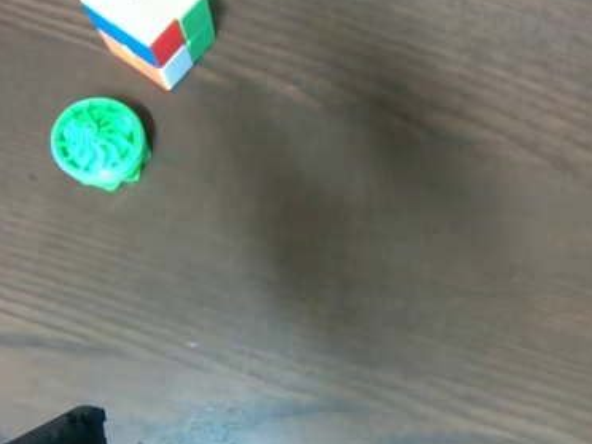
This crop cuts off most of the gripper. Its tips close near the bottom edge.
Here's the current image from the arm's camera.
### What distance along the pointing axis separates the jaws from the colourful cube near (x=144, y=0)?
Roughly 253 millimetres.

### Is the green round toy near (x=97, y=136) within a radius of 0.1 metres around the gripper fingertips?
No

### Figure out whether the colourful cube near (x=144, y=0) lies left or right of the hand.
Left!

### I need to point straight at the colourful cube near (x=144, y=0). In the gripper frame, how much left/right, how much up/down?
Left by 115 millimetres and up by 73 millimetres.

